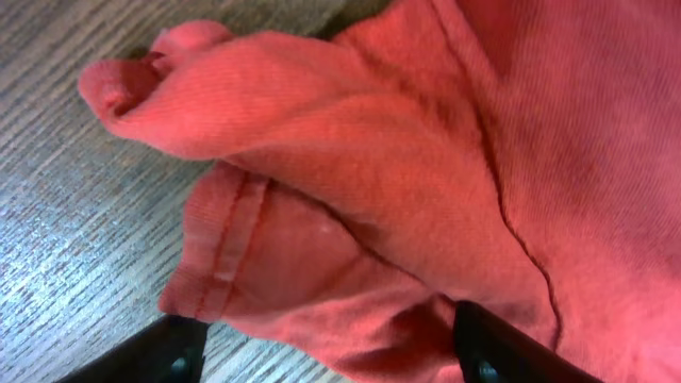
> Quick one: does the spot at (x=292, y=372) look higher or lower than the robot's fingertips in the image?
lower
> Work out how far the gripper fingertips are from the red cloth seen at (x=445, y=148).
2.1 inches
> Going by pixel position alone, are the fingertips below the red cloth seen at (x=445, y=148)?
yes
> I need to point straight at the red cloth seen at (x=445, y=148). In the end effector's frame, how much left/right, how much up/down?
1.1 inches right, 1.7 inches up
